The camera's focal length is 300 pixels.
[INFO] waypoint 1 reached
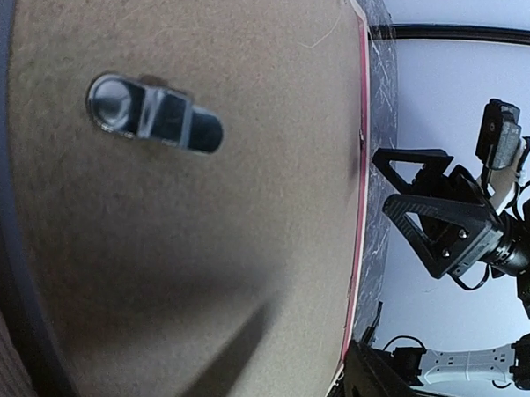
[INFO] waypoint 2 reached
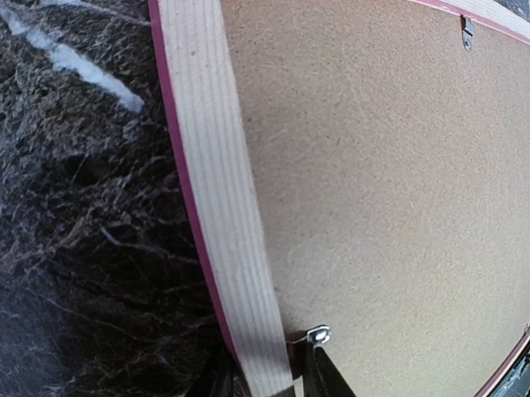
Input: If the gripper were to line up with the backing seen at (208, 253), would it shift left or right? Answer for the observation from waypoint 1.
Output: Left.
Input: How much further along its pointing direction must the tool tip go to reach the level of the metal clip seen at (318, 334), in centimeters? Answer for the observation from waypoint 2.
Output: About 1.0 cm.
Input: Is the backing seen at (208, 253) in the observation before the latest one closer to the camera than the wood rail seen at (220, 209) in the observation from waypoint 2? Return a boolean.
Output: False
